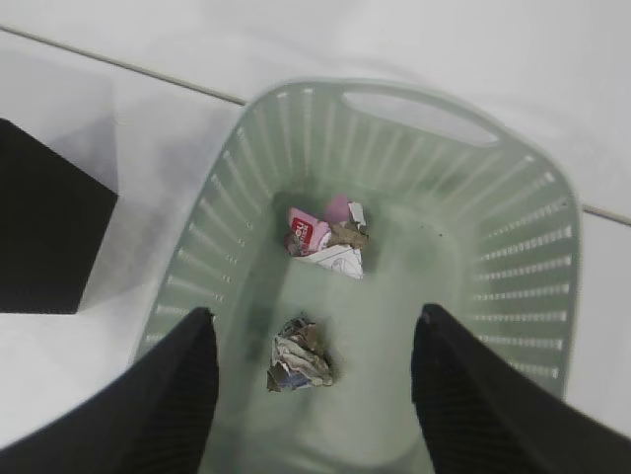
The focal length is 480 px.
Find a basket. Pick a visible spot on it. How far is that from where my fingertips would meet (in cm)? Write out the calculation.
Where the fingertips would meet: pixel (312, 320), depth ≈ 12.1 cm
Basket: pixel (474, 222), depth ≈ 26.4 cm
Ahead = object depth − fingertip depth = 26.4 − 12.1 = 14.3 cm
Right of the fingertips ≈ 8.7 cm
Down from the fingertips ≈ -2.3 cm
Total distance = √(ahead² + right² + down²) = √(14.3² + 8.7² + (-2.3)²) = 16.9 cm
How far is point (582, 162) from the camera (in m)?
0.296
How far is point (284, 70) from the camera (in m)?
0.306
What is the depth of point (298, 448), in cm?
25.6
